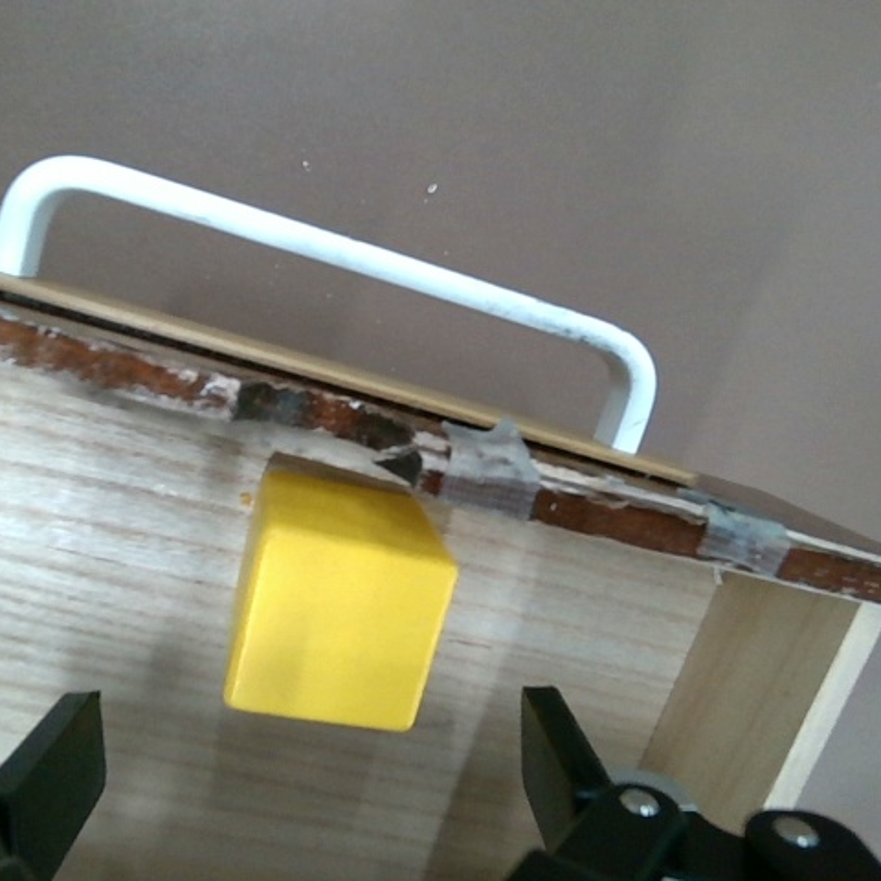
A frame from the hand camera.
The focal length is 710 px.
Gripper needs to face the white bar handle at 322,257. What's the shift across and up/down? 0.1in to the right and 4.0in up in the gripper's own frame.
find the forward offset of the white bar handle at 322,257 from the fingertips along the gripper's axis Estimated 0.5in.
Aligning with the yellow block at 340,591. Lateral correction? Vertical correction? Translate 0.2in to the right and 1.1in up.
What depth would a depth sensor at the camera report for the yellow block at 340,591? Close to 6.3in.
